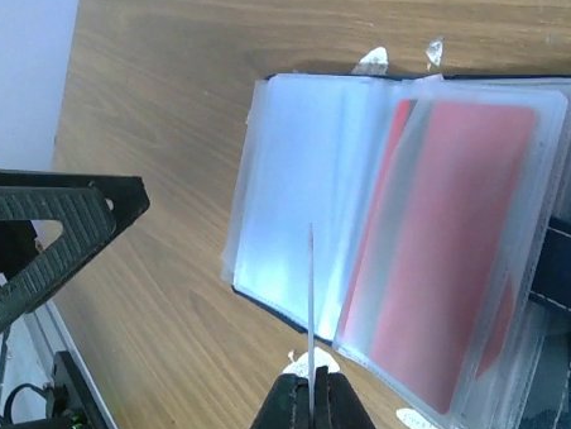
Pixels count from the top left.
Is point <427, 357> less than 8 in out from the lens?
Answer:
Yes
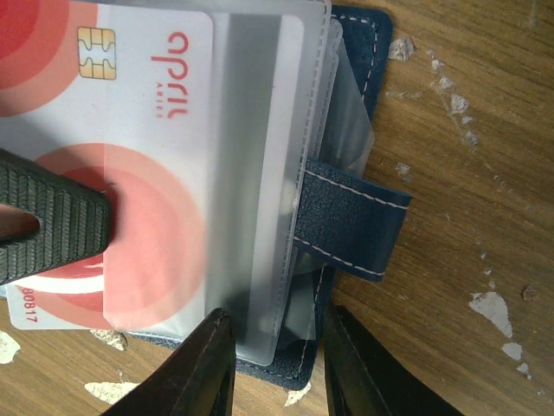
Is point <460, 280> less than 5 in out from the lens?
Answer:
Yes
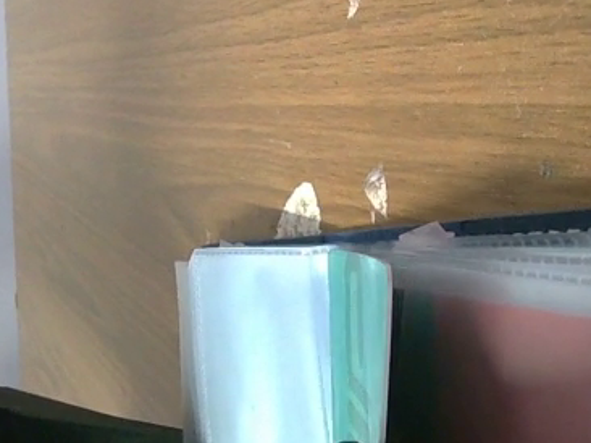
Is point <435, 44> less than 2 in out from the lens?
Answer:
No
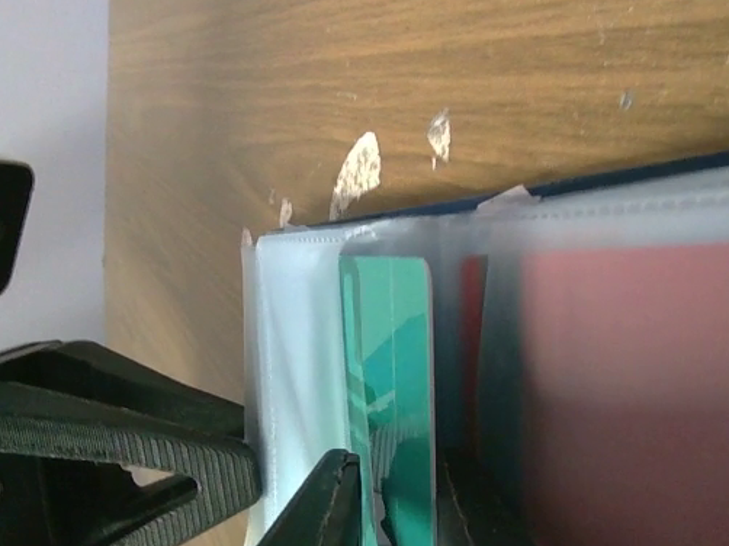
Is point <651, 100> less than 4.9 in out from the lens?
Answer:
Yes
